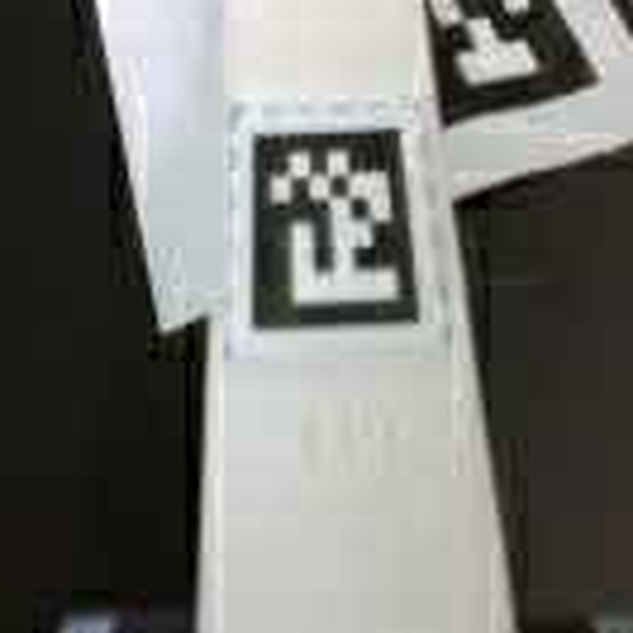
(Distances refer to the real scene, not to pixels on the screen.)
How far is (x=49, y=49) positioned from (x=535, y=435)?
102 millimetres

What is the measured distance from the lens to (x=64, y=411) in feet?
0.385

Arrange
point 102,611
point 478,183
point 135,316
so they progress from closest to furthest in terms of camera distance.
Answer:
1. point 102,611
2. point 135,316
3. point 478,183

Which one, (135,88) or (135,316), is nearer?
(135,316)

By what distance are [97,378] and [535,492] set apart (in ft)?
0.232

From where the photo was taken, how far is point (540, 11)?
173mm

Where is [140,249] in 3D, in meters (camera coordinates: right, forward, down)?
(-0.031, 0.132, -0.007)

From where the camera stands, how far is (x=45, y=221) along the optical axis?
13.3cm

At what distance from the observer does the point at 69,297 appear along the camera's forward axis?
127 mm

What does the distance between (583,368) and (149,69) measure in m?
0.089

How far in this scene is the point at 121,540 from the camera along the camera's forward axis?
11.0 centimetres

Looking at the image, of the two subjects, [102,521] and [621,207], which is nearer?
[102,521]

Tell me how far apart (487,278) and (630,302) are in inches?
1.04

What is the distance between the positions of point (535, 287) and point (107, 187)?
7.9 cm

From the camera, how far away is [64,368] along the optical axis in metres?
0.121

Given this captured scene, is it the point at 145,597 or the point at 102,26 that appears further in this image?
the point at 102,26

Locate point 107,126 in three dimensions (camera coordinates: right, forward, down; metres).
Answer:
(-0.040, 0.144, -0.021)

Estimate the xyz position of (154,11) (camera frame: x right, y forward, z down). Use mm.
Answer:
(-34, 158, -36)

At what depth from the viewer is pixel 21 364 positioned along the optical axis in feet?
0.394

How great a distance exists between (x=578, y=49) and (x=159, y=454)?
10.8 cm

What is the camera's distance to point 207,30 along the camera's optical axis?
0.517ft

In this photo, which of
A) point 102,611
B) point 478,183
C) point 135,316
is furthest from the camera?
point 478,183

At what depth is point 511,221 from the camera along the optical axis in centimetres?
14.5
